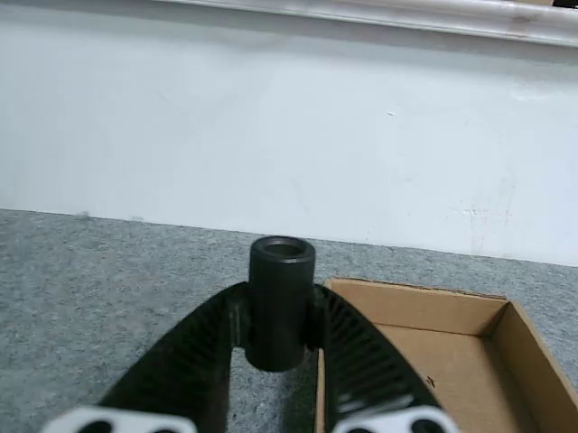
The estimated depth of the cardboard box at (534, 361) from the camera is 11.2 inches.
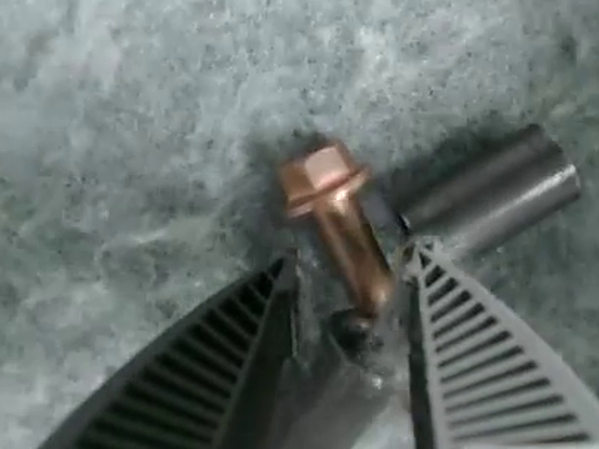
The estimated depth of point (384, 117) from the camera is 5.6 inches.
